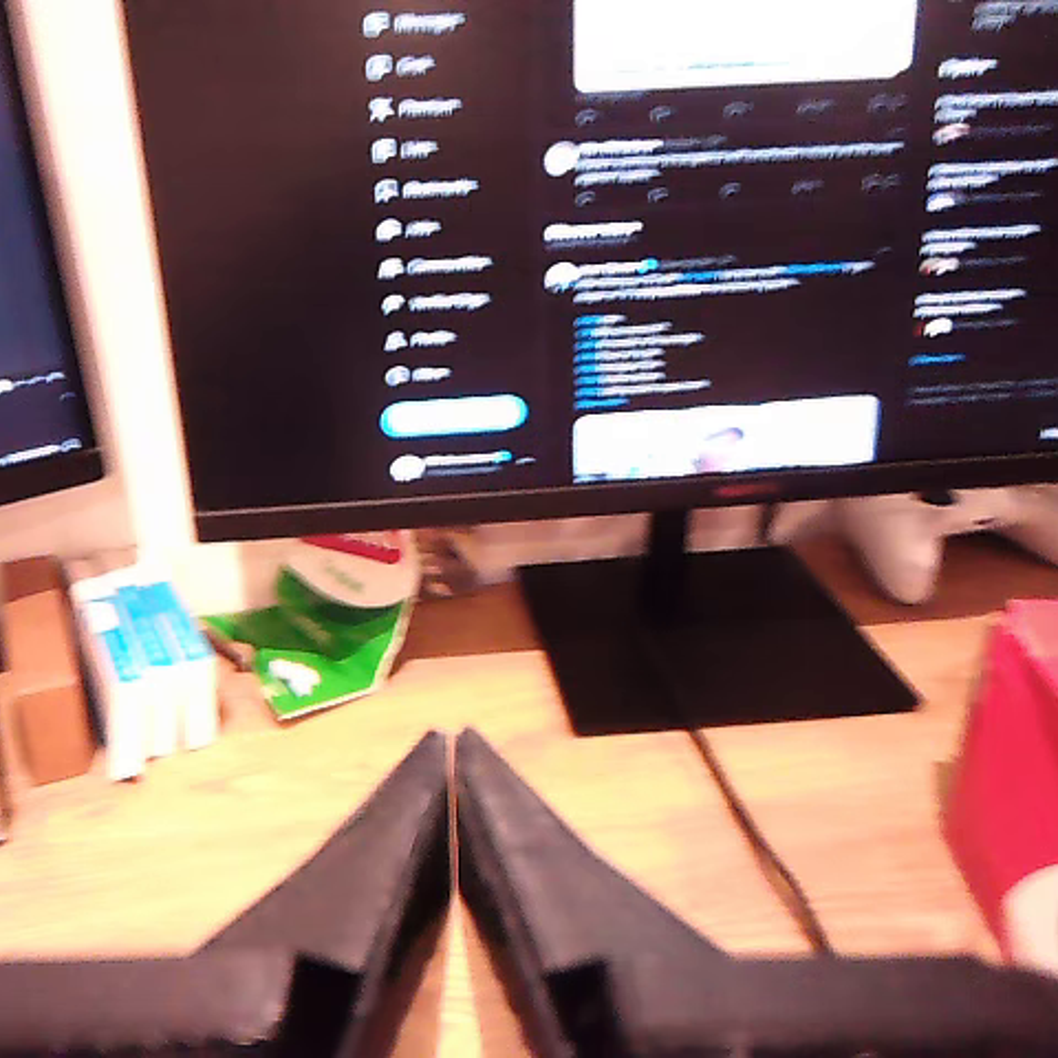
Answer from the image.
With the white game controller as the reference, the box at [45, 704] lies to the left in the picture.
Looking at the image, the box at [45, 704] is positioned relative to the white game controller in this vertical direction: down.
